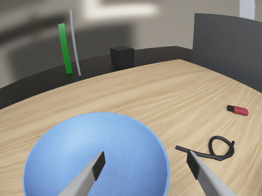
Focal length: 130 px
1. Relative to the hand, does the plug at x=237, y=110 fall on the left or right?
Easy: right.
2. how far do I still have to push forward to be even with the plug at x=237, y=110
Estimated 14.4 centimetres.
